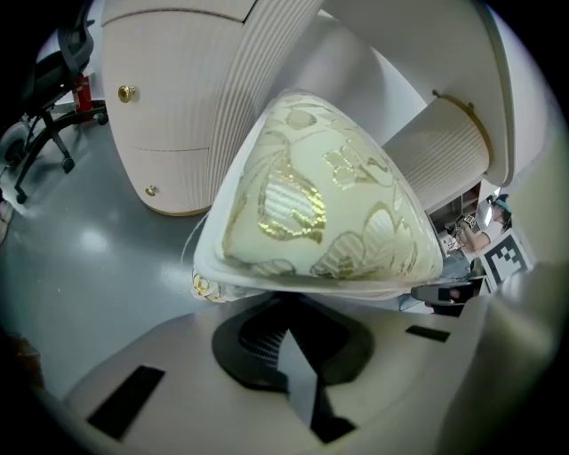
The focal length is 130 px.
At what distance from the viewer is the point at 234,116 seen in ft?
0.643

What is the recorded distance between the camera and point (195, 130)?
16.8 cm

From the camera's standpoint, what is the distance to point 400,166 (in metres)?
0.294

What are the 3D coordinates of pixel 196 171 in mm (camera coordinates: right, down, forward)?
(-188, -118, 246)

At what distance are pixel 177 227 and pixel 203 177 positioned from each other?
0.193m

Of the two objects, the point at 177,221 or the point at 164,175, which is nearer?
the point at 164,175

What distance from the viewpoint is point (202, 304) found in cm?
29.4

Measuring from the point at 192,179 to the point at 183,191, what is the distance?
0.043 meters

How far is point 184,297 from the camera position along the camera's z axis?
281 mm

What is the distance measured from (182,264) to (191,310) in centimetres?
12.8

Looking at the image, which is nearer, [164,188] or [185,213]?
[164,188]

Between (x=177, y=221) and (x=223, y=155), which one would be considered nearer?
(x=223, y=155)

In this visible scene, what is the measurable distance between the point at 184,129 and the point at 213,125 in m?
0.050

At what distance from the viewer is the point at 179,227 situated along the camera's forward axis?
344mm

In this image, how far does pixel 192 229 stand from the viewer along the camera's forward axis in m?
0.364

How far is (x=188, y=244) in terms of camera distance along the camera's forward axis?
1.125 feet

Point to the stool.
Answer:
(302,209)

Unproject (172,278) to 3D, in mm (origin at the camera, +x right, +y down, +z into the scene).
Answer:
(-303, 142, 284)
